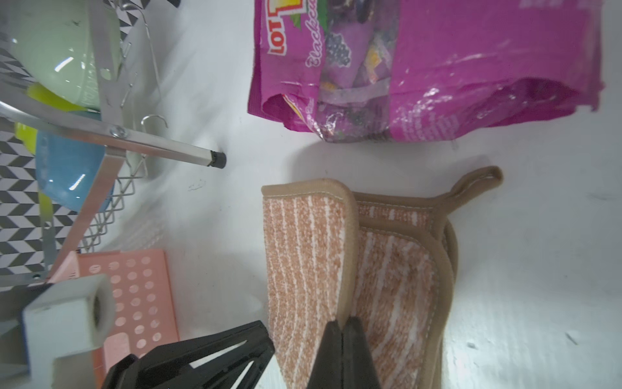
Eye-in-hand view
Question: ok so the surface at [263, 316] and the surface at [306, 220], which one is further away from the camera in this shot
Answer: The surface at [263, 316].

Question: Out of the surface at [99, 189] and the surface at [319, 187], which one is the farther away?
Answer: The surface at [99, 189], by depth.

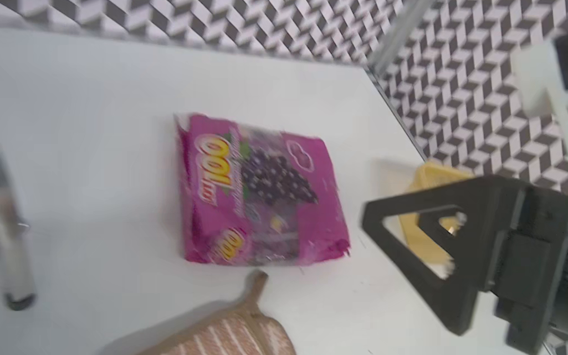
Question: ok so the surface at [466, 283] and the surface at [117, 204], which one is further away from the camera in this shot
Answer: The surface at [117, 204].

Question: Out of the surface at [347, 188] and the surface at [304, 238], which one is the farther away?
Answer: The surface at [347, 188], by depth.

